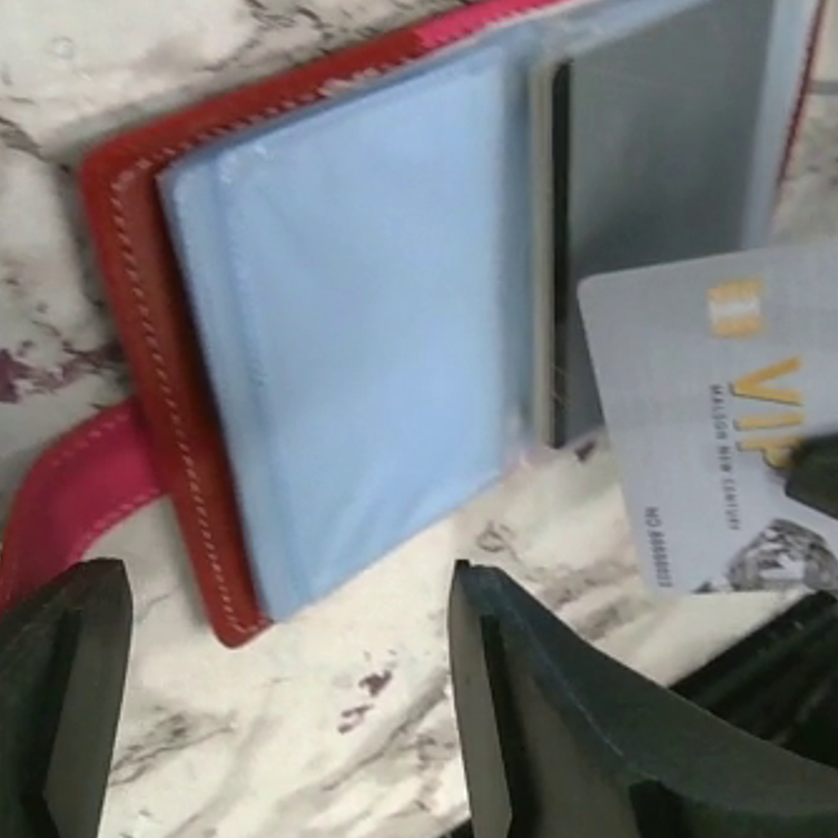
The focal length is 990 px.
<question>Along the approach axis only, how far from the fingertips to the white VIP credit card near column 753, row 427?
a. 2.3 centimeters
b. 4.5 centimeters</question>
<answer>b.</answer>
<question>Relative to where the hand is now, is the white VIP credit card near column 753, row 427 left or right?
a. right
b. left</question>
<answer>a.</answer>
